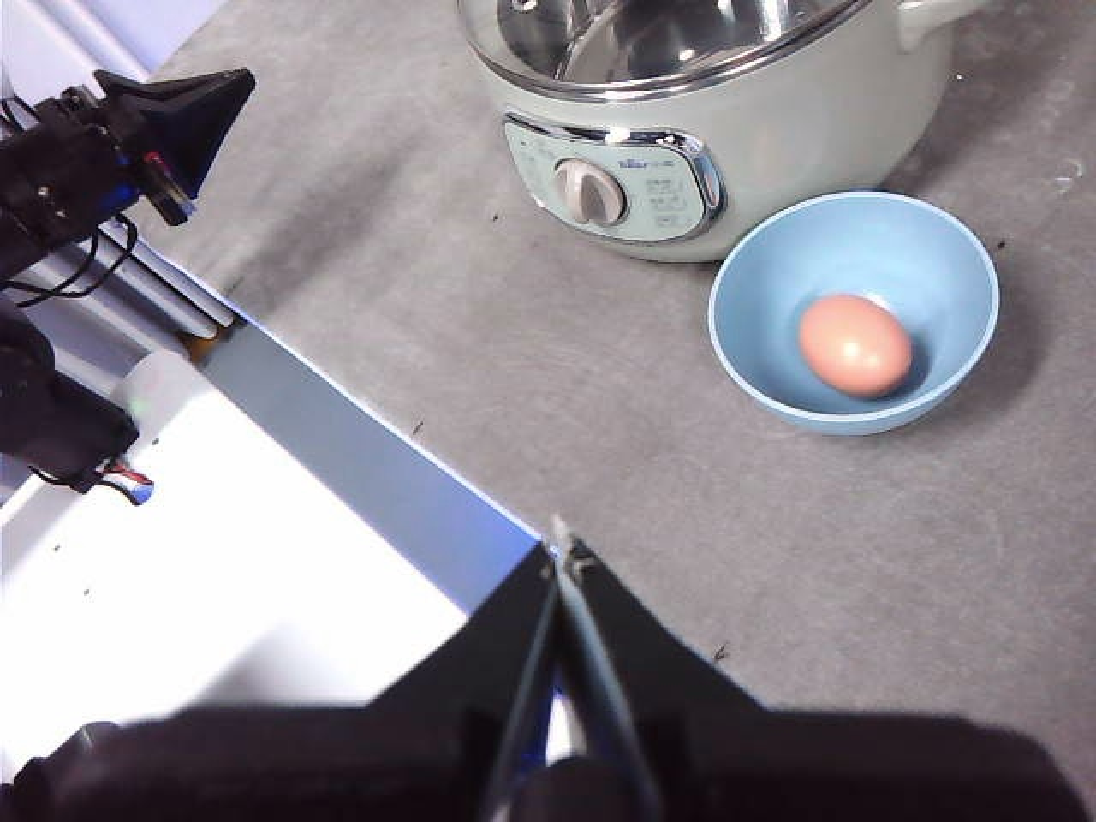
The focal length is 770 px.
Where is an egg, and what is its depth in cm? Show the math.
Pixel: (853, 343)
Opposite edges: (801, 318), (909, 372)
Span in pixels = sqrt((909 - 801)**2 + (372 - 318)**2) = 121 px
Actual span ~ 5.4 cm
Depth = focal length * actual span / span in pixels = 770 * 5.4 / 121 = 34.4 cm
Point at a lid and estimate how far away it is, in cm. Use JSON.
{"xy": [613, 50], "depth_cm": 45.8}
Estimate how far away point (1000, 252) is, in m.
0.389
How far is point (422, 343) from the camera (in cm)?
48.9
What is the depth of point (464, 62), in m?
0.605
